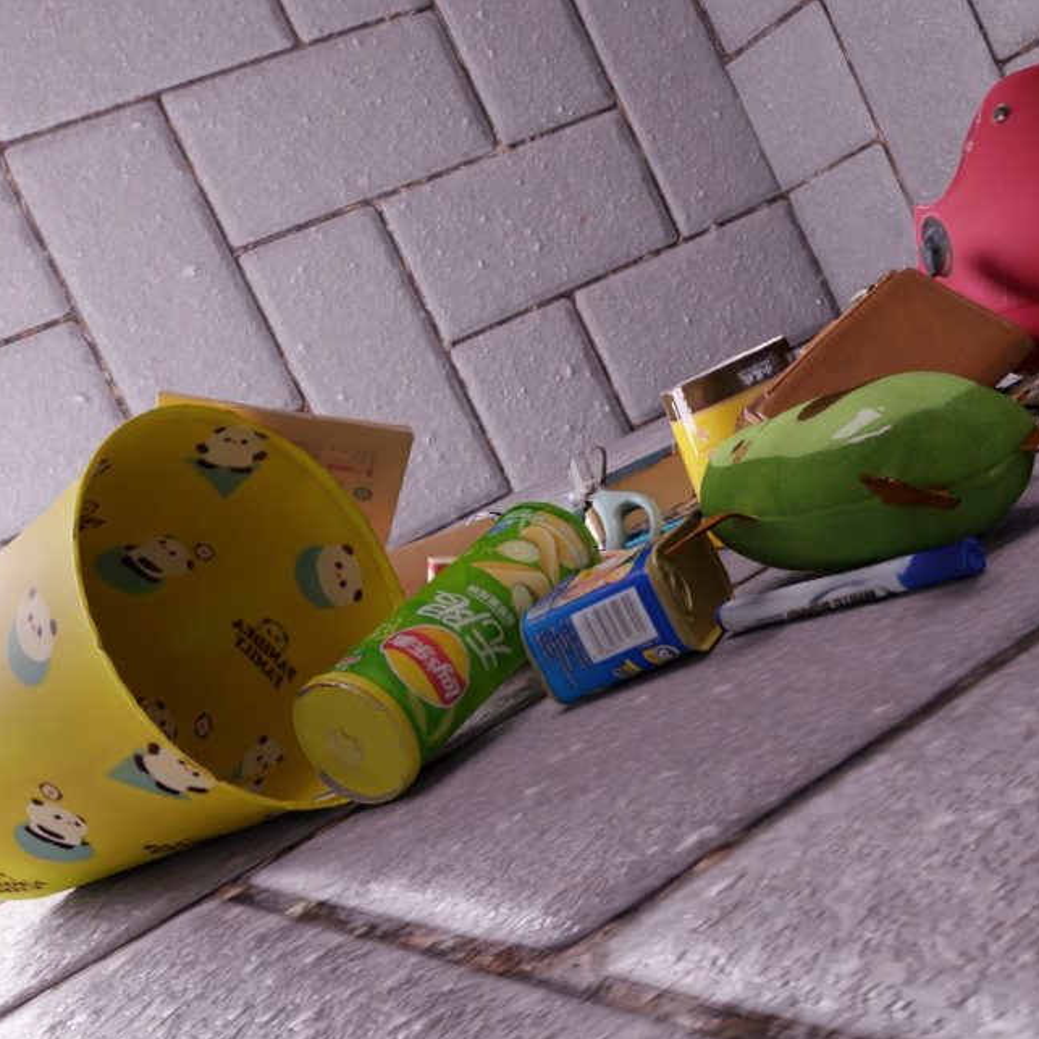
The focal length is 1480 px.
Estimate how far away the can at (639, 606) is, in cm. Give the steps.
Edge pixels: (537, 669), (725, 567)
Real size parallel to the image plane ≈ 11.0 cm
Size in pixels = √((725 − 537)² + (669 − 567)²) = 214 px
Depth = focal length × real size / size in pixels = 1480 × 11.0 / 214 = 76.1 cm
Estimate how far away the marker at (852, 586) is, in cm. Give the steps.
Edge pixels: (719, 621), (985, 553)
Real size parallel to the image plane ≈ 12.5 cm
Size in pixels = √((985 − 719)² + (621 − 553)²) = 275 px
Depth = focal length × real size / size in pixels = 1480 × 12.5 / 275 = 67.3 cm
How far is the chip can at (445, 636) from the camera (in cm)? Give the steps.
Edge pixels: (319, 778), (581, 516)
Real size parallel to the image plane ≈ 19.9 cm
Size in pixels = √((581 − 319)² + (778 − 516)²) = 371 px
Depth = focal length × real size / size in pixels = 1480 × 19.9 / 371 = 79.4 cm
